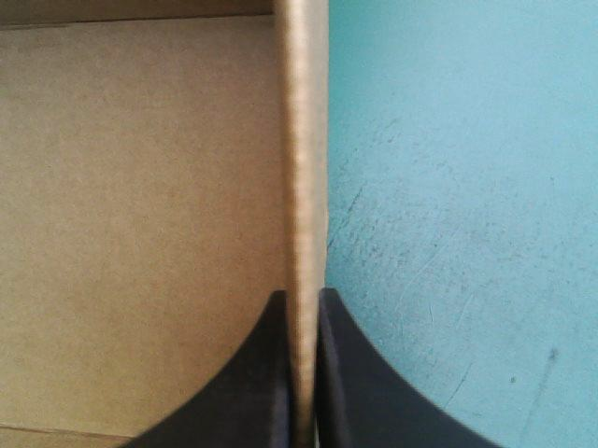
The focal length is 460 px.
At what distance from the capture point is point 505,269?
38.7cm

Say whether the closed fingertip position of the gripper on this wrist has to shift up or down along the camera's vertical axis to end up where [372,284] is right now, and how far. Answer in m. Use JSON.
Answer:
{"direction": "down", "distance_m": 0.038}

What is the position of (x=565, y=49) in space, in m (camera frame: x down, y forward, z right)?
(-0.146, 0.445, 0.256)

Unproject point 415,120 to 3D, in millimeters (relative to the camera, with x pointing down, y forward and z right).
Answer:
(-77, 436, 111)

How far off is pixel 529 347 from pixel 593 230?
0.377 ft

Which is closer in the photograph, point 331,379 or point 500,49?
point 331,379

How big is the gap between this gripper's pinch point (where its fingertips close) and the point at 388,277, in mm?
284

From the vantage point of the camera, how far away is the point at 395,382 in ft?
0.26

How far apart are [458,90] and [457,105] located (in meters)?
0.02

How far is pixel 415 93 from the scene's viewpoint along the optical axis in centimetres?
44.5

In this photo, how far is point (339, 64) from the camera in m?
0.46

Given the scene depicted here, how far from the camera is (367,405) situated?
7.0cm

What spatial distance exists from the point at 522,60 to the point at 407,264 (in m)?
0.23

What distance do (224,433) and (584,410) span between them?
1.271ft

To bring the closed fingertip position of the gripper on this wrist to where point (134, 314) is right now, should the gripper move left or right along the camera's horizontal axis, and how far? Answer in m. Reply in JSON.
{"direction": "left", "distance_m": 0.068}

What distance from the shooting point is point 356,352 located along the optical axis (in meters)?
0.09

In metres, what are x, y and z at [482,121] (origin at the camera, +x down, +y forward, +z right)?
(-0.075, 0.430, 0.171)

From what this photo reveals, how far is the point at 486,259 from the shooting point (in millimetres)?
391

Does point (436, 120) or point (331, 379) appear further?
point (436, 120)

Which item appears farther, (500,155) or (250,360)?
(500,155)

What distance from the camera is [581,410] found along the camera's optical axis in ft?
1.15

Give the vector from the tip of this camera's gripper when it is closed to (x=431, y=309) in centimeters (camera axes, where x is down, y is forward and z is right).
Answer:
(5.6, 26.0, 10.9)

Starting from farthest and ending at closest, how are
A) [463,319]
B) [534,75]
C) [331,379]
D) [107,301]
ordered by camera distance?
[534,75], [463,319], [107,301], [331,379]

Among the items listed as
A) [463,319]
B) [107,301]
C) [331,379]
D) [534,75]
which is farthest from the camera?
[534,75]

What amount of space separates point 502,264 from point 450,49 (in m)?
0.21

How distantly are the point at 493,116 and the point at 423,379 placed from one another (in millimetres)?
243

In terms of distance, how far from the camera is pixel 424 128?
0.43 meters
